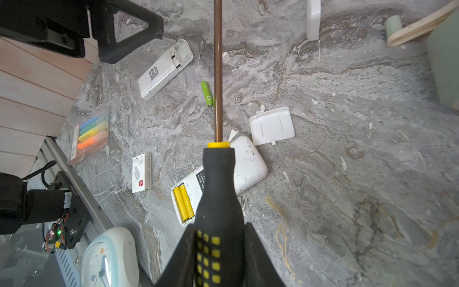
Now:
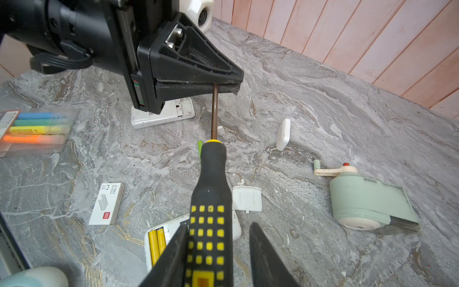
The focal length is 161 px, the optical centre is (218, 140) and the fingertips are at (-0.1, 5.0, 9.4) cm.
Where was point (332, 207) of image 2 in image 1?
[436, 88]
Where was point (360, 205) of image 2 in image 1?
out of view
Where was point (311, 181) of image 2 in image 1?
[384, 61]
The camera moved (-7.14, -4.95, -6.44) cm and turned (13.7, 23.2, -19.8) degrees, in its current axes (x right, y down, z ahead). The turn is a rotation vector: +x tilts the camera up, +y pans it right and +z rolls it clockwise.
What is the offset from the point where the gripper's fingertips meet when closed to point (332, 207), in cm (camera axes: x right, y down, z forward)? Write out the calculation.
In image 1: (436, 88)
Lens distortion: small, but non-square pixels can throw off triangulation
Depth by eye ≈ 25.3 cm
Right of the camera ≈ 18.1 cm
Down from the camera ≈ 9.8 cm
Offset = (right, down, depth) - fingertips = (18.1, 9.8, 25.3) - (-0.1, 5.0, 9.4) = (18.2, 4.8, 15.9) cm
Would closing now pinch that exact spot? no
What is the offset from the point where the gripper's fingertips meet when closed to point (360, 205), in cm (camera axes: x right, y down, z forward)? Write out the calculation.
In image 1: out of view, so can't triangulate
Depth by eye ≈ 21.8 cm
Right of the camera ≈ 19.3 cm
Down from the camera ≈ 8.2 cm
Offset = (right, down, depth) - fingertips = (19.3, 8.2, 21.8) - (-0.1, 5.0, 9.4) = (19.4, 3.2, 12.4) cm
Would closing now pinch that exact spot? no
